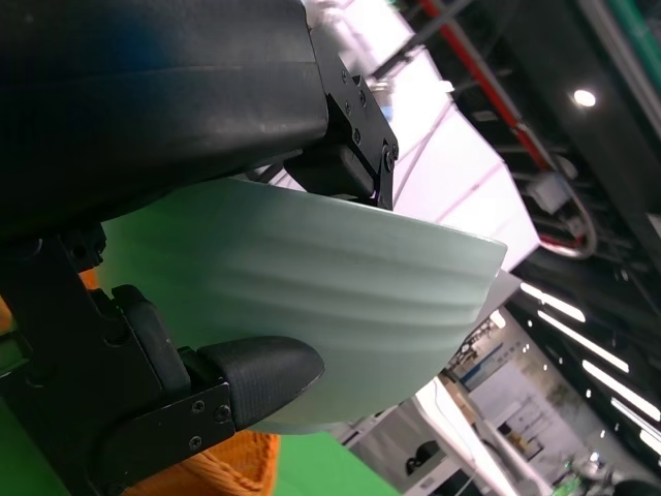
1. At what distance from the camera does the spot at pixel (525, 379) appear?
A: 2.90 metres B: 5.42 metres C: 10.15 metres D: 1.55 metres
B
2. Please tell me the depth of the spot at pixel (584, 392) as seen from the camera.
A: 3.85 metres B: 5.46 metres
B
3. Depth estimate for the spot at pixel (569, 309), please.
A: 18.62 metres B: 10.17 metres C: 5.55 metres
C
